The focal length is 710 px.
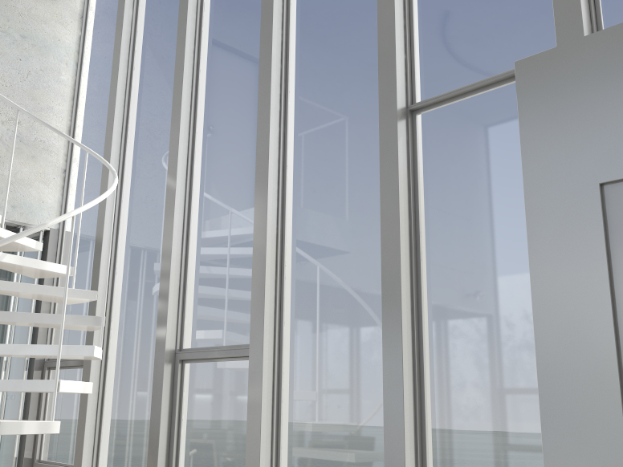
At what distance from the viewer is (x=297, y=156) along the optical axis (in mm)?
4018

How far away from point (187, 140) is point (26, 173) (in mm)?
1860

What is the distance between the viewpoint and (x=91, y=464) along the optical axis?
4905 millimetres

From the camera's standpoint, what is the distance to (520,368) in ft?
9.35

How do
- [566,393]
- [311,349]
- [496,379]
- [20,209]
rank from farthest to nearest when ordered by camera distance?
[20,209]
[311,349]
[496,379]
[566,393]

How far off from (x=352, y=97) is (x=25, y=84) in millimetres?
3455

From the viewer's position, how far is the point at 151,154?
17.0 ft

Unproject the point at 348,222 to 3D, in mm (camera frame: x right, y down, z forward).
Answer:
(190, -56, 3645)

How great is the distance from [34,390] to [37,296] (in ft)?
3.37

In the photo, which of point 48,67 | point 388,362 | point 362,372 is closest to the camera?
point 388,362

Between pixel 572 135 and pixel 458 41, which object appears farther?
pixel 458 41

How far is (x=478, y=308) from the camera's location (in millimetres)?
3032

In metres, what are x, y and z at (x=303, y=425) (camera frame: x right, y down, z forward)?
(-0.04, 0.97, 3.62)

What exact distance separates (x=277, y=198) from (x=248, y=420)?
1209 mm

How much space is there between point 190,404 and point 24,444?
2.01 m

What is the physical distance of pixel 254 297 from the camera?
153 inches

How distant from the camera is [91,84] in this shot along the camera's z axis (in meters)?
6.11

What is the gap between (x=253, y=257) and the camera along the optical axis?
3.95 m

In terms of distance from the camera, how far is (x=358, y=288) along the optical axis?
3.52 meters

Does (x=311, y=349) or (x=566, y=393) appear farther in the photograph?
(x=311, y=349)

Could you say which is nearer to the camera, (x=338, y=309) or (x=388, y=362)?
(x=388, y=362)

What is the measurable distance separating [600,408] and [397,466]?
36.0 inches

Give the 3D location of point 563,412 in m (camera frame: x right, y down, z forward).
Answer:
(0.89, 0.63, 2.59)
